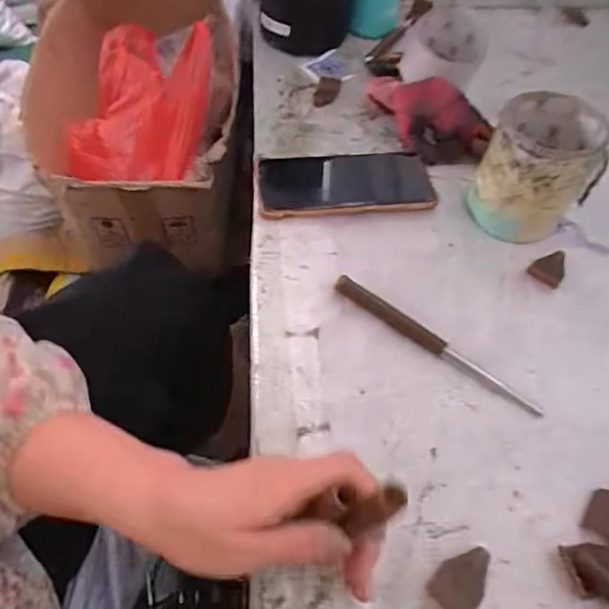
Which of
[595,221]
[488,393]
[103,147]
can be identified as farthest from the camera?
[103,147]

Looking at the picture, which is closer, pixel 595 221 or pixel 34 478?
pixel 34 478

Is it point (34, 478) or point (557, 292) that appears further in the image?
point (557, 292)

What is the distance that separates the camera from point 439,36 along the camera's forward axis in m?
0.58

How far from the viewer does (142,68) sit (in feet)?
2.42

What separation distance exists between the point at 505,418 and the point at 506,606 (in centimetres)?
11.5

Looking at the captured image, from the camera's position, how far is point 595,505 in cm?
31.4

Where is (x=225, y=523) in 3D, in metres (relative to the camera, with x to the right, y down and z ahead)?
(-0.037, 0.103, 0.240)

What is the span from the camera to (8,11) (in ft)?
5.75

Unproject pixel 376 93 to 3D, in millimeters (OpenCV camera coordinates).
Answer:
(78, -227, 545)

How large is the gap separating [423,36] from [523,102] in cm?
22.9

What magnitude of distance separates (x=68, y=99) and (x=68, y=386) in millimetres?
765

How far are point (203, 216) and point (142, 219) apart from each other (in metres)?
0.08

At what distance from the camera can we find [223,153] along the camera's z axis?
65.1 cm

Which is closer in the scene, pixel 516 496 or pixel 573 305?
pixel 516 496

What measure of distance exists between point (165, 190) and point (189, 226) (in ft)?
0.27

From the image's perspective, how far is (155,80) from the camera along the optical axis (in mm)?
744

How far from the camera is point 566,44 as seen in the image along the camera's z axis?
2.208 ft

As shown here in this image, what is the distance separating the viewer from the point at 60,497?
28.5 centimetres

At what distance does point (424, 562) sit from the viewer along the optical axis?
11.75 inches

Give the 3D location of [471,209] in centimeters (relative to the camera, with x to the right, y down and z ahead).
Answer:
(15.0, -8.6, 45.7)

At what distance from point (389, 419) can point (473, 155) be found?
29.7 cm

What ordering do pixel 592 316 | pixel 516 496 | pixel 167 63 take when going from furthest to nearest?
pixel 167 63 > pixel 592 316 > pixel 516 496
